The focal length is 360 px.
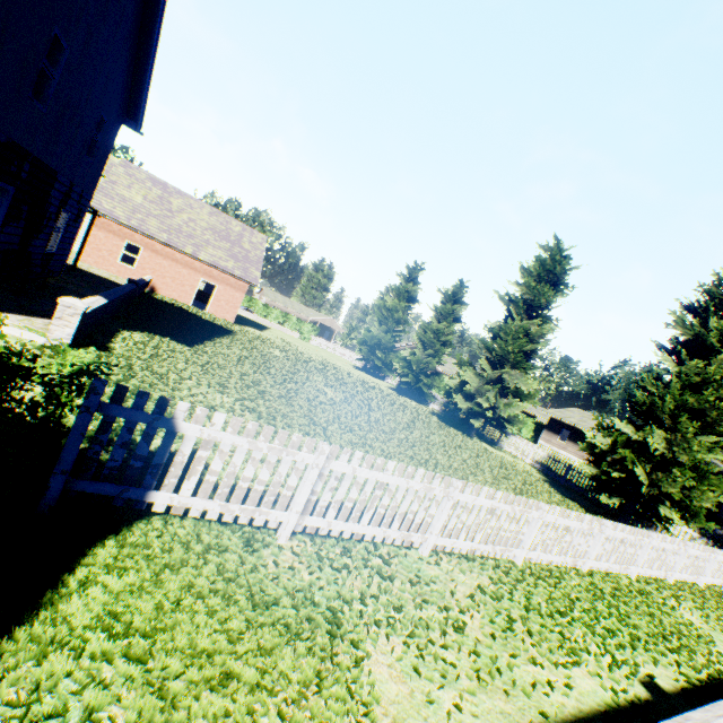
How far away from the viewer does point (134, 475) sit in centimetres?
372

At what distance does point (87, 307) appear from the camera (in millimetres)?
7344

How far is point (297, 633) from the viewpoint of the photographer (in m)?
3.31

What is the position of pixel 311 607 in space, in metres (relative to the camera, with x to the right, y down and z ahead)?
(-0.50, 2.46, 3.62)

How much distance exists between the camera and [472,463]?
48.4 ft

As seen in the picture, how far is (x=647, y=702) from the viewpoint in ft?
15.0

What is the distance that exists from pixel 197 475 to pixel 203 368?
740cm

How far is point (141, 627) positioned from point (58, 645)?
517mm

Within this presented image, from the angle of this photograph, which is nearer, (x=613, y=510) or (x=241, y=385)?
(x=241, y=385)

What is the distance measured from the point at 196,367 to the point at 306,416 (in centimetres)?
346

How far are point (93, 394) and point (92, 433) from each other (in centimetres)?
215

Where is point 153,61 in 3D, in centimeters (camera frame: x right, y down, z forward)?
(-751, -1081, 1303)

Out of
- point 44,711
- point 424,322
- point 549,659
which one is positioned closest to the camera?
point 44,711

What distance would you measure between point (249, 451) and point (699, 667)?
8626 millimetres

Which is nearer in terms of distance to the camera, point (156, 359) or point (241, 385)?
point (156, 359)

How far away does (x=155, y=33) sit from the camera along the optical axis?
12.2m

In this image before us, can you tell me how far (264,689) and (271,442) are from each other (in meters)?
4.95

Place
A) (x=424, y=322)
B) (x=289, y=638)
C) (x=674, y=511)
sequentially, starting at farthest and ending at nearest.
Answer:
(x=424, y=322) > (x=674, y=511) > (x=289, y=638)

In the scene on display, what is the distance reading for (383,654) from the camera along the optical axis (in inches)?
139

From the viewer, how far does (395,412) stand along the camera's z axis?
1884cm

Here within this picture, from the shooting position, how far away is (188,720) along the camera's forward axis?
228 cm

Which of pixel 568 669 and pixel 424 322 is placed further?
pixel 424 322

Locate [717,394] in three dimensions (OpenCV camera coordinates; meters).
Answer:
(13.14, 1.23, 13.33)
